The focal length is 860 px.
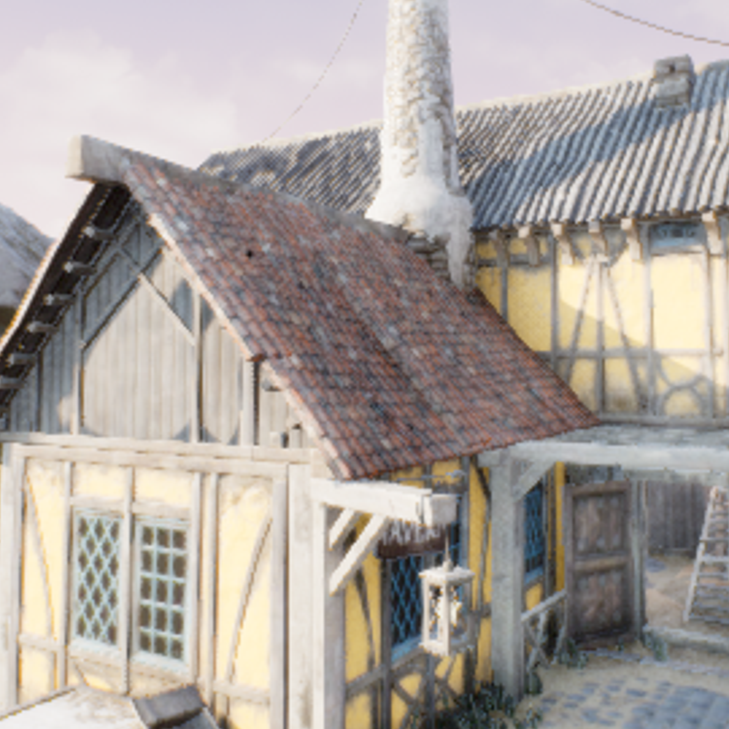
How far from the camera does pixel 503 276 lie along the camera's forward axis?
13226 millimetres

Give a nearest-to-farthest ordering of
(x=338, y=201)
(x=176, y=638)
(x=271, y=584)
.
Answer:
(x=271, y=584)
(x=176, y=638)
(x=338, y=201)

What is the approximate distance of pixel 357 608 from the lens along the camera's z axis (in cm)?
787

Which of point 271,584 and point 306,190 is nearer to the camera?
point 271,584

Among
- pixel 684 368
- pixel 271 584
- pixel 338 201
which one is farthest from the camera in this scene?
pixel 338 201

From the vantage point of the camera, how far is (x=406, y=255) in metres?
12.3

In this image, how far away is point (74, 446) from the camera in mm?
8876

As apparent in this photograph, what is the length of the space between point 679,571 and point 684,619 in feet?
10.7

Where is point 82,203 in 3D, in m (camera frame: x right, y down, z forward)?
(-2.66, -1.55, 8.18)

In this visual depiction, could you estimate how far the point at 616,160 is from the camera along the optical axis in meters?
12.9

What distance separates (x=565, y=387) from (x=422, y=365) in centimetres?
406

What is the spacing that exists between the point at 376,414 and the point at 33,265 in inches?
367

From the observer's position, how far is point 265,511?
7.60m

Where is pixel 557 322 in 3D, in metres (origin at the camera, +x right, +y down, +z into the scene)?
(2.90, -0.67, 12.80)

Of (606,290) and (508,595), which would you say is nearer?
(508,595)

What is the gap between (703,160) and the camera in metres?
12.0

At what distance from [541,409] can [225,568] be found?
16.6 feet

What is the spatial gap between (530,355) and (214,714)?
6.91 metres

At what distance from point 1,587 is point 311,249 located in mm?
4873

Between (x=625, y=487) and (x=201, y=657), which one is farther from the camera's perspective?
(x=625, y=487)

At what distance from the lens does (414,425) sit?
844cm

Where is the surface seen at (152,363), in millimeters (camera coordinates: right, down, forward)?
(-2014, -48, 8371)

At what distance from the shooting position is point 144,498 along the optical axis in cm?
838
